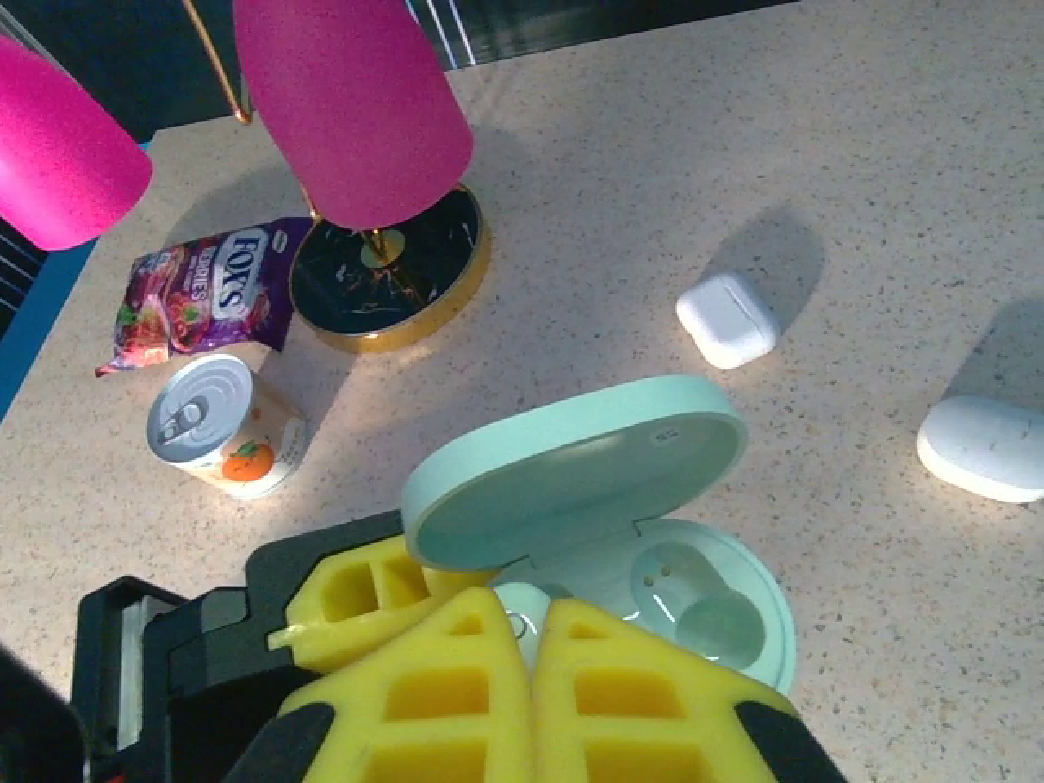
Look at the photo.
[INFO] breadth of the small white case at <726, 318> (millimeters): 44
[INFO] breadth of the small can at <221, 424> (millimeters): 68
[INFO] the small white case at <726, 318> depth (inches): 14.1
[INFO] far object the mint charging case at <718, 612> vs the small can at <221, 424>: small can
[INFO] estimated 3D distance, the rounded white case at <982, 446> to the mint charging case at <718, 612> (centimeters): 24.7
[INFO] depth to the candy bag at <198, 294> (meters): 0.480
